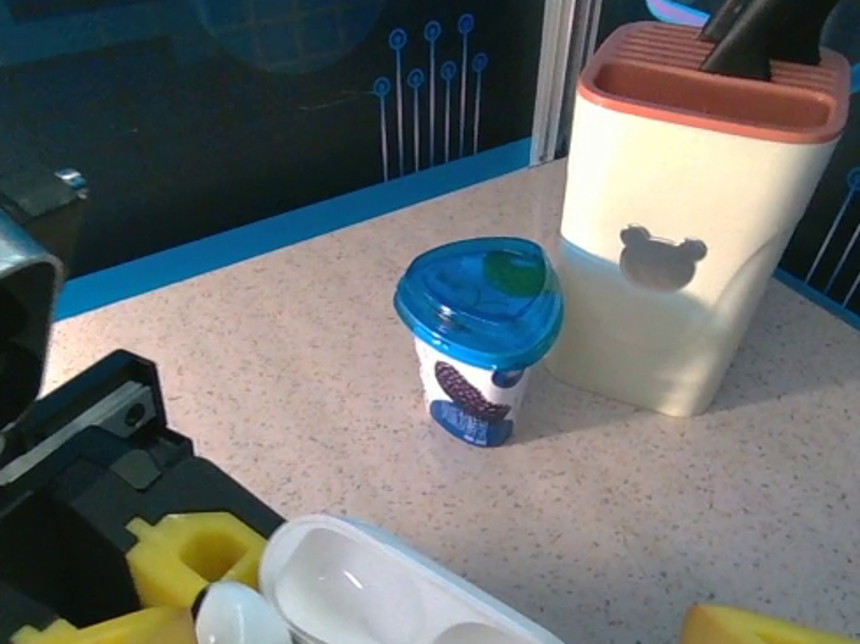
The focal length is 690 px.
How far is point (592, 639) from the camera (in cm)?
35.5
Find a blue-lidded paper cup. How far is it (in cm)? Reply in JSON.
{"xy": [480, 355], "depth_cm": 37.0}
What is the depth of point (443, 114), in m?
0.696
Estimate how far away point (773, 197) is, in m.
0.338
